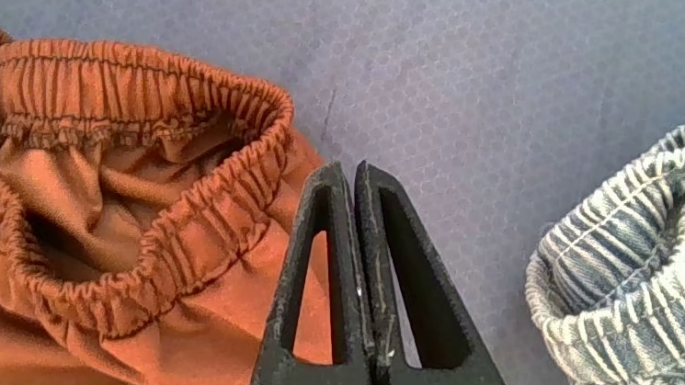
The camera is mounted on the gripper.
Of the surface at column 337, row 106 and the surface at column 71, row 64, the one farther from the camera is the surface at column 337, row 106.
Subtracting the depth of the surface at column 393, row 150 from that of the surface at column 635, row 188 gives -8 centimeters.
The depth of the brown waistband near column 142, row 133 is 24 centimeters.
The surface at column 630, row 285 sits 25 centimeters from the camera.
